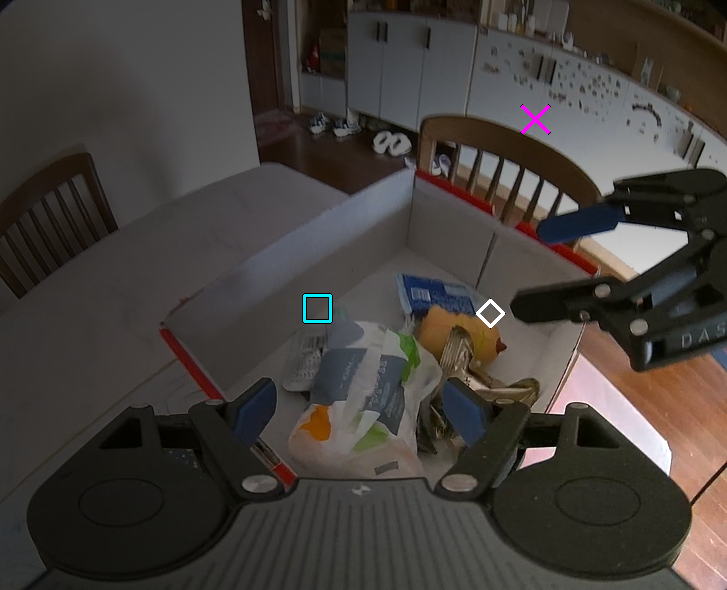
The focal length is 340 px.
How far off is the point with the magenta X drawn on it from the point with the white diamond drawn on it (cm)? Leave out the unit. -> 162
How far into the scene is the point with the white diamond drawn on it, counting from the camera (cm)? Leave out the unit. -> 34
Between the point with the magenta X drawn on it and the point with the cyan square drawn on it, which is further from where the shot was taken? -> point with the magenta X drawn on it
